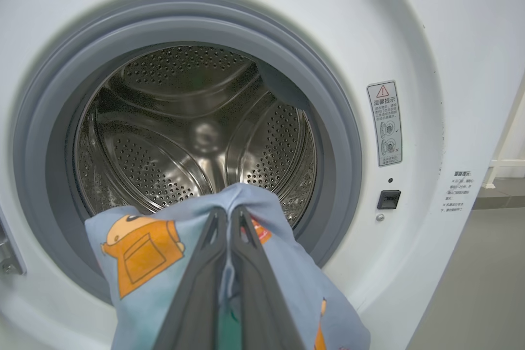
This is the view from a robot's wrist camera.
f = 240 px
[request] To keep the grey rubber seal in the shot while discarding one half, right or left, which half goes? Format: JSON
[reply] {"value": "right"}
[request] Is the grey rubber seal closest to the left or right edge of the photo? Format: JSON
[reply] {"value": "left"}
